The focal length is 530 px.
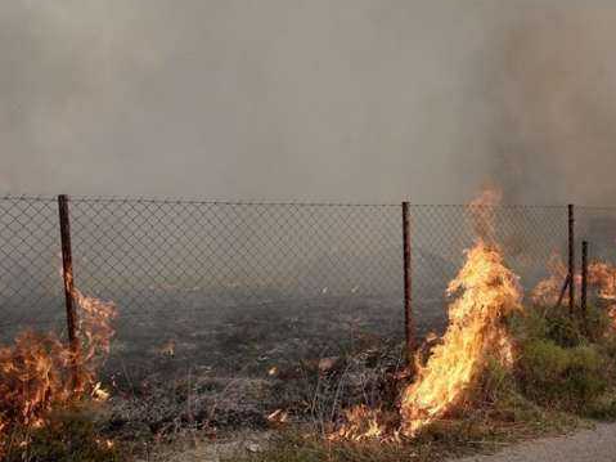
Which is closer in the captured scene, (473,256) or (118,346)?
(473,256)

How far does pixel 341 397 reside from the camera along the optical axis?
633cm

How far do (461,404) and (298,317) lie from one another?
8015 mm

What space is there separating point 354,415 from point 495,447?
145cm

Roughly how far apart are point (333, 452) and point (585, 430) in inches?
114

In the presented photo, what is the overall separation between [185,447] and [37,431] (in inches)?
51.7

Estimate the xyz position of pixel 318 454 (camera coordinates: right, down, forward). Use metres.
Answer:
(0.10, 2.03, 4.76)

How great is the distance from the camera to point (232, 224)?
1643 inches

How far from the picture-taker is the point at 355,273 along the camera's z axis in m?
27.8

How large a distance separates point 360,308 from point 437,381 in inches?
374

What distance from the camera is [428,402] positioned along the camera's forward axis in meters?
5.83

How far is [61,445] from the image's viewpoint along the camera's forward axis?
4397 mm

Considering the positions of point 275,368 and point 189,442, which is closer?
point 189,442

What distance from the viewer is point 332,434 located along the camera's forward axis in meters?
5.07

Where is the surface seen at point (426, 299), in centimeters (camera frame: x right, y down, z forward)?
(403, 232, 1773)

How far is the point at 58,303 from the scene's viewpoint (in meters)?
19.0

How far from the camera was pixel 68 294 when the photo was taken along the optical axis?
488cm

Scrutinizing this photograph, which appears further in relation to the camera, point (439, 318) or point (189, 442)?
point (439, 318)

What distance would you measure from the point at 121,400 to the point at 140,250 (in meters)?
31.0

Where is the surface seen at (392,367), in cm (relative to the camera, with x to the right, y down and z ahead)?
(113, 182, 695)

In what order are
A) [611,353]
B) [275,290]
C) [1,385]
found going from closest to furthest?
[1,385] → [611,353] → [275,290]

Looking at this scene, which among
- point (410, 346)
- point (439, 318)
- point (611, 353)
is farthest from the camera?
point (439, 318)

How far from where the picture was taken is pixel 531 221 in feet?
151
